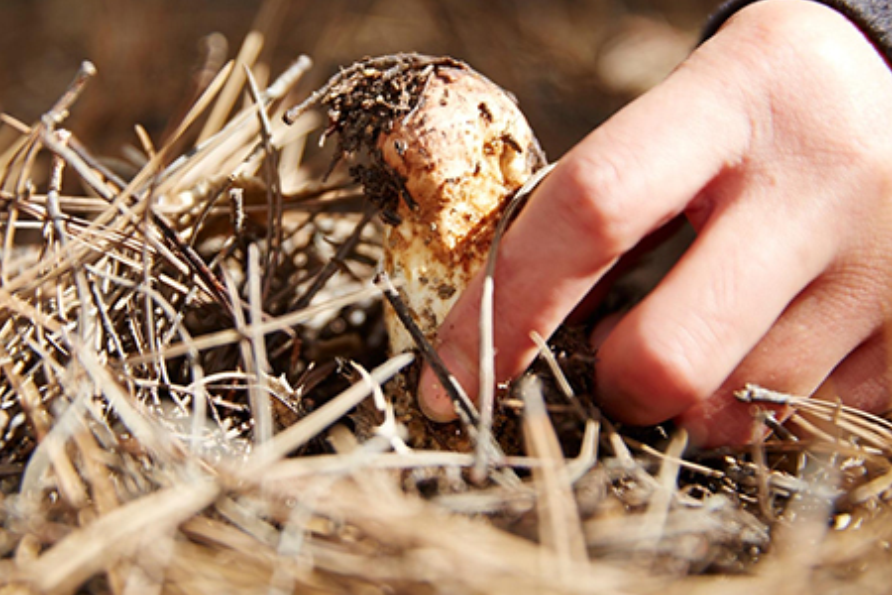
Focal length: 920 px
[INFO] the matsutake mushroom at <429, 169> camera depth (centimeters): 16.5
[INFO] true width of the matsutake mushroom at <429, 169> (centimeters): 3.6
[INFO] distance from camera to the small dark stick at <429, 352> (centimeters): 16.2
